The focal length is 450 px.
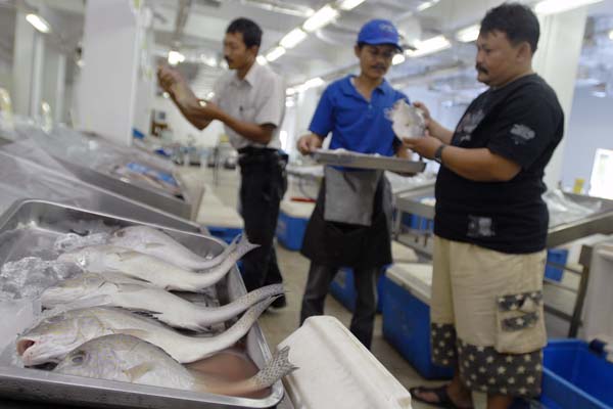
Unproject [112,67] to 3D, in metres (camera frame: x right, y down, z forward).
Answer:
(-1.62, -1.14, 3.78)

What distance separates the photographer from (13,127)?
2.52 metres

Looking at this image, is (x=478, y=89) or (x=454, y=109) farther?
(x=454, y=109)

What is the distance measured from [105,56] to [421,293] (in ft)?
10.3

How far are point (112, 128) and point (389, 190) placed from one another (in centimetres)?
281

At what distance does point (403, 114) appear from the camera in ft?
6.68

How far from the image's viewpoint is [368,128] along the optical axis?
84.2 inches

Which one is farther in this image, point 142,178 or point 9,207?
point 142,178

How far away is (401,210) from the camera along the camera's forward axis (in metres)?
4.77

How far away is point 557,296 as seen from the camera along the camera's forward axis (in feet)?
15.7

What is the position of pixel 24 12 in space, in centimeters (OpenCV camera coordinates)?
(-505, -343, 808)

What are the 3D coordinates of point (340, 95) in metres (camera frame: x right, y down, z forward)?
(0.16, -0.51, 2.14)

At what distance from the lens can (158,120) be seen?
1557 cm

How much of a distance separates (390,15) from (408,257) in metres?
4.08

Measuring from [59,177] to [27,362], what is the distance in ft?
3.82

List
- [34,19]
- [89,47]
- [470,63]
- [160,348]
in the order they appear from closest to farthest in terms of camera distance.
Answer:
[160,348]
[89,47]
[34,19]
[470,63]

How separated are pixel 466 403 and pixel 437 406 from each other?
0.47 feet

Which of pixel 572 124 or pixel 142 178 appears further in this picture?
pixel 572 124

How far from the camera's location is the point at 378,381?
2.03ft

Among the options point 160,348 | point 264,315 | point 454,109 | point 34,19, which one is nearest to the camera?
point 160,348

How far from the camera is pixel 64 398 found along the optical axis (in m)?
0.53

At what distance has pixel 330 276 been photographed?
2219mm

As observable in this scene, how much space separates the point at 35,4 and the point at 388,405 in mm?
9631
